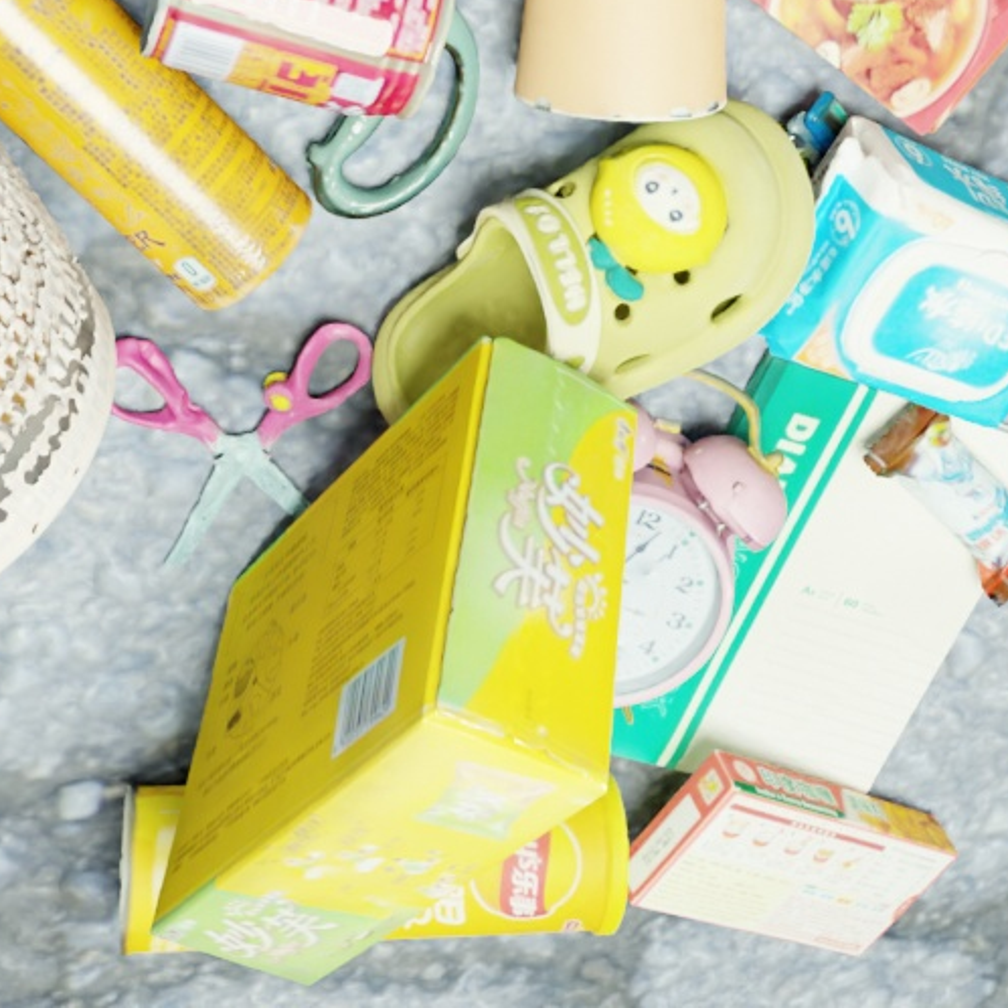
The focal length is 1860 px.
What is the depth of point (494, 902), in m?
0.766
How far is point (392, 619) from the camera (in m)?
0.635
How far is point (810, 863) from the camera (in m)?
0.842
